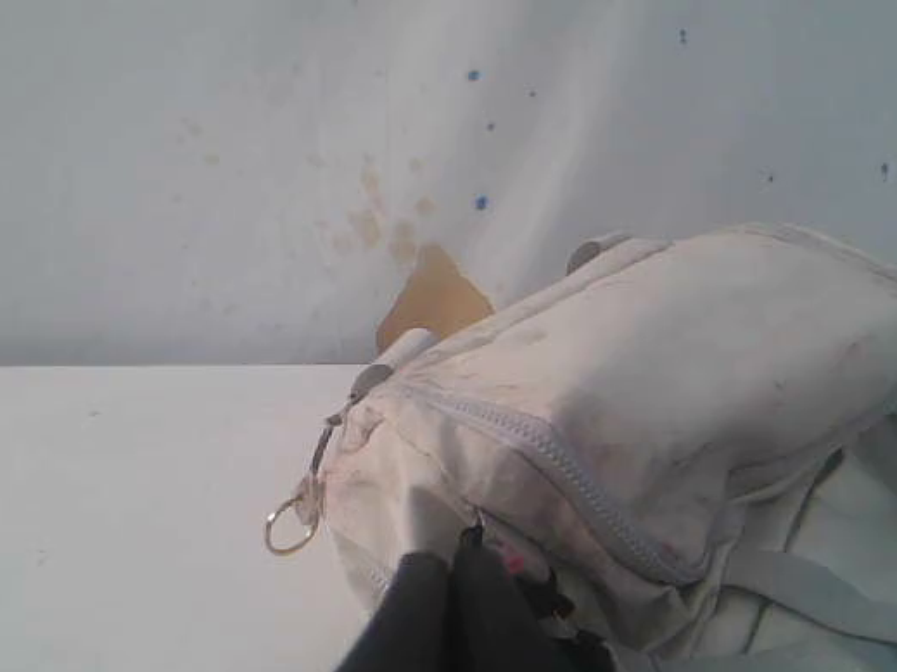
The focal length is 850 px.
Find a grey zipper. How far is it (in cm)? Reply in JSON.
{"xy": [519, 431], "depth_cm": 31.7}
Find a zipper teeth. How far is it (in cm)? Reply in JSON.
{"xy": [657, 569], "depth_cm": 33.8}
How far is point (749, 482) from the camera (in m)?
0.425
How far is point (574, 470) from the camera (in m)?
0.314
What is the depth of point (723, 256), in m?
0.502
